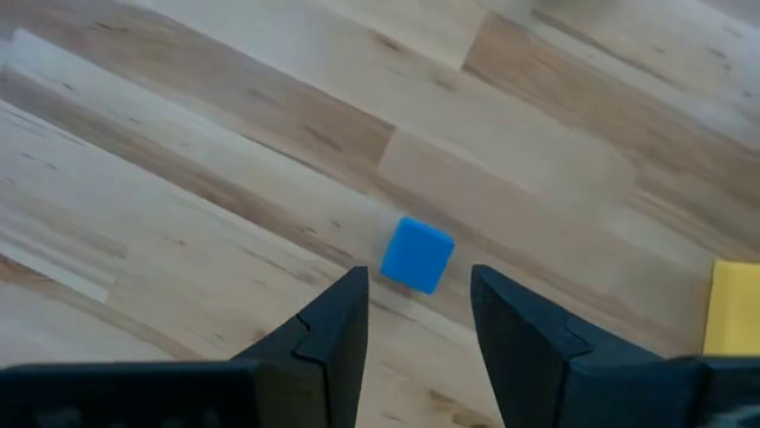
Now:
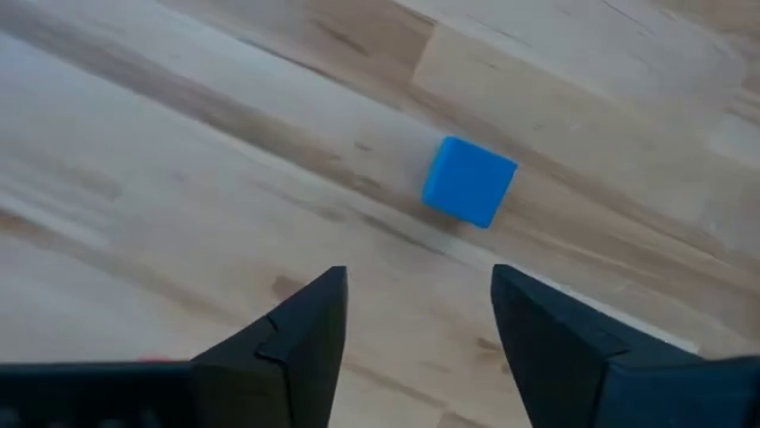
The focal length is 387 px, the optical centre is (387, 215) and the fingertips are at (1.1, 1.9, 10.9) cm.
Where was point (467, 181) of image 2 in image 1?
[414, 254]
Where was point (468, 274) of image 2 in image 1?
[418, 331]
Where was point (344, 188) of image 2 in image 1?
[321, 257]
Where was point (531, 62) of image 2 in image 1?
[471, 161]
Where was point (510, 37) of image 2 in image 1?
[454, 142]
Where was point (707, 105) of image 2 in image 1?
[608, 199]
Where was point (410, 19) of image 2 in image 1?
[375, 125]
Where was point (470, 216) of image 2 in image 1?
[418, 284]
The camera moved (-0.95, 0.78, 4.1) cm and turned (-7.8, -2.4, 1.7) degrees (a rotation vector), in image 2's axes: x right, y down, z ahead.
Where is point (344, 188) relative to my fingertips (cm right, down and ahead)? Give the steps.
Match in image 1: (321, 257)
Lens distortion: small
With the camera's turn undone = (321, 257) rotated by (7.8, 2.4, -1.7) degrees = (338, 206)
Disparity in y = 206 − 188 = 18 px
Pixels from centre = 206 − 215 = -9 px
Depth = (focal length × move down − pixels from centre × move ahead) / disparity = (387 × 0.78 − (-9) × 4.1) / 18 = (301.86 − (-36.9)) / 18 = 338.76 / 18 = 18.8 cm
Right of the camera = (x − centre x) × depth / focal length = (344 − 387) × 18.8 / 387 = -2.1 cm
Down from the camera = (y − centre y) × depth / focal length = (188 − 215) × 18.8 / 387 = -1.3 cm
Offset = (right, down, depth) − fingertips = (-2.1, -1.3, 18.8) − (1.1, 1.9, 10.9) = (-3.2, -3.2, 7.9) cm
Between the fingers? no
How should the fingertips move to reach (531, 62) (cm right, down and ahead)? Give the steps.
Match in image 1: (471, 161)
Lens distortion: small
With the camera's turn undone = (471, 161) rotated by (7.8, 2.4, -1.7) degrees = (488, 102)
Disparity in x = 488 − 531 = -43 px
Pixels from centre = 488 − 387 = 101 px
Depth = (focal length × move right − pixels from centre × move ahead) / disparity = (387 × (-0.95) − 101 × 4.1) / (-43) = (-367.65 − 414.1) / (-43) = -781.75 / (-43) = 18.2 cm
Right of the camera = (x − centre x) × depth / focal length = (531 − 387) × 18.2 / 387 = 6.8 cm
Down from the camera = (y − centre y) × depth / focal length = (62 − 215) × 18.2 / 387 = -7.2 cm
Offset = (right, down, depth) − fingertips = (6.8, -7.2, 18.2) − (1.1, 1.9, 10.9) = (5.7, -9.1, 7.3) cm
Between the fingers? no
